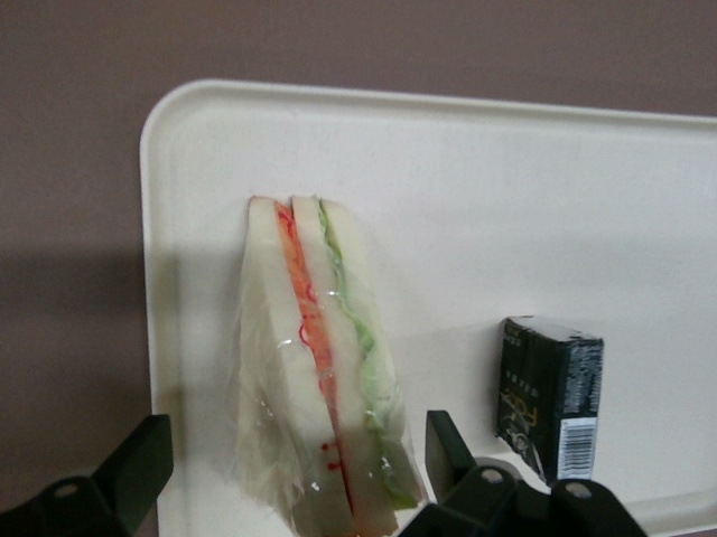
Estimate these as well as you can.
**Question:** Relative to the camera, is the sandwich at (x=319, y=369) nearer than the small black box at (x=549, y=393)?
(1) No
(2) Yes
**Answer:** (2) Yes

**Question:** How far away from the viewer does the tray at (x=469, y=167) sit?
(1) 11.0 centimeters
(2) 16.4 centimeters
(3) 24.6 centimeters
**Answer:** (3) 24.6 centimeters

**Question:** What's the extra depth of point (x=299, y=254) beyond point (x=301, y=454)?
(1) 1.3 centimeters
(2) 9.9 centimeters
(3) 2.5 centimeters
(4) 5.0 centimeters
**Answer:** (4) 5.0 centimeters

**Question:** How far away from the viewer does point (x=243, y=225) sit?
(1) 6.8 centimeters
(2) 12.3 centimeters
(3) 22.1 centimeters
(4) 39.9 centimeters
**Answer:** (3) 22.1 centimeters

